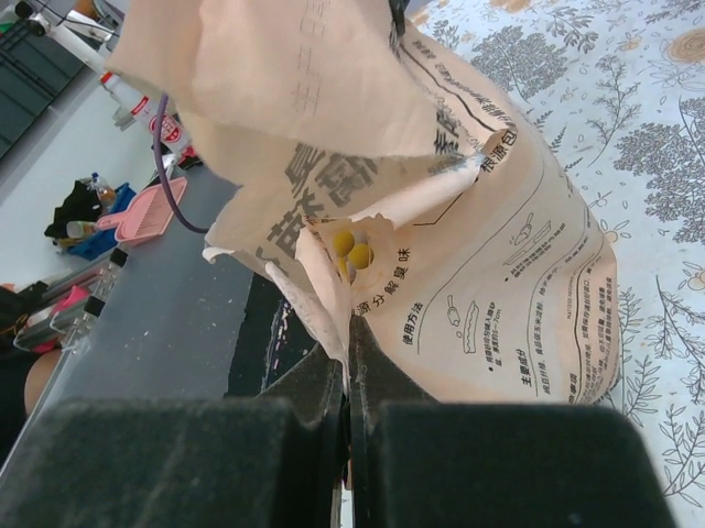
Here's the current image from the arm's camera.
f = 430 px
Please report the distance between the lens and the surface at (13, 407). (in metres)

0.798 metres

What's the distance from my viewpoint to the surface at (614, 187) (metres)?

0.307 metres

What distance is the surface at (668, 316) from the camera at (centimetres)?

24.3 centimetres

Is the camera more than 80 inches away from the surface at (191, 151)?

No

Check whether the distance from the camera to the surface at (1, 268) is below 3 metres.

Yes

